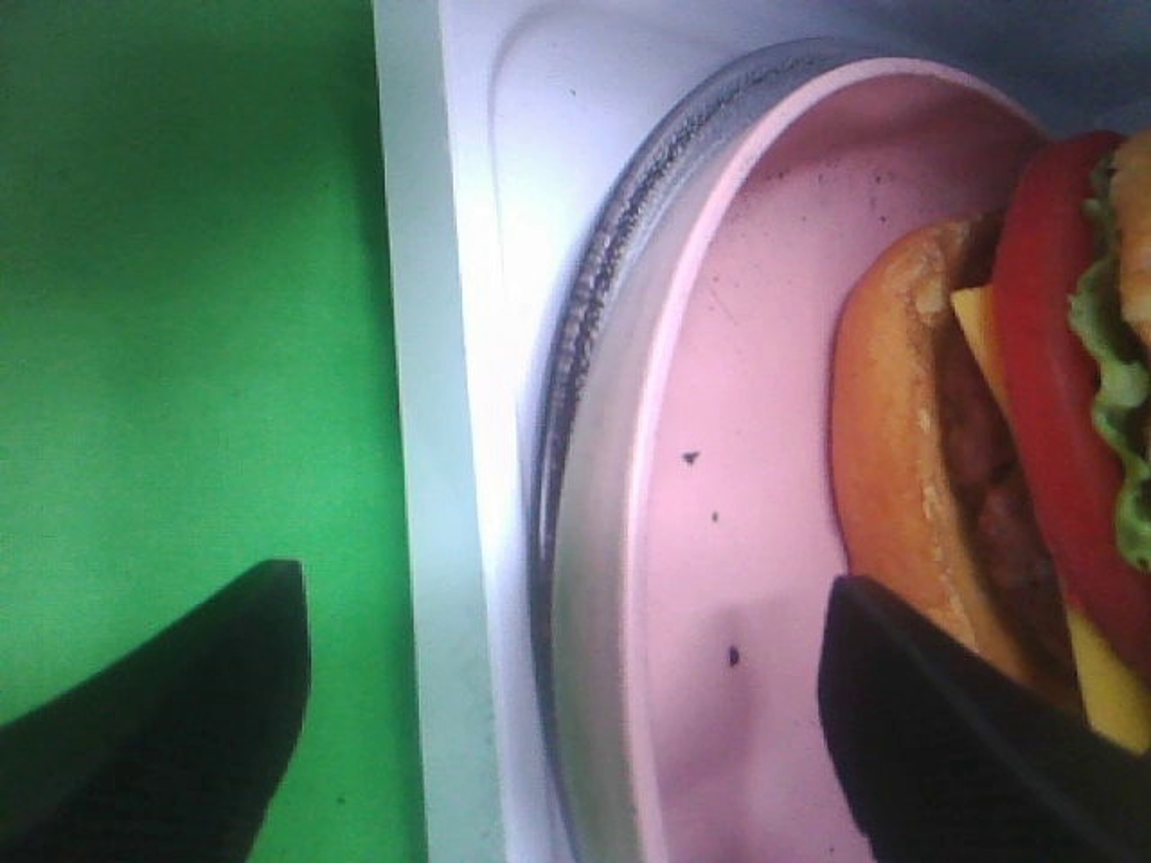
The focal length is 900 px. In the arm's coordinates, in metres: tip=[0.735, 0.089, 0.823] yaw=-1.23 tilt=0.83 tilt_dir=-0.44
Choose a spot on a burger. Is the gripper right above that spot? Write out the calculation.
Burger: at (1008, 434)
Going straight down, the gripper lands at: (577, 632)
Gap right in the picture: about 0.064 m
Gap up in the picture: about 0.029 m
Picture right, in the arm's axes = (cos(yaw), sin(yaw)) = (cos(-1.23), sin(-1.23)) = (0.334, -0.942)
Picture up, in the arm's axes = (-sin(yaw), cos(yaw)) = (0.942, 0.334)
Move = gap right * picture right + gap up * picture up = 0.064 * (0.334, -0.942) + 0.029 * (0.942, 0.334) = (0.049, -0.051) m
Target = tip + move = (0.735, 0.089) + (0.049, -0.051) = (0.784, 0.038) m
Distance to move = sqrt(0.049^2 + (-0.051)^2) = 0.071 m
Lined up (within 0.02 m)? 0.071 >= 0.02, so no
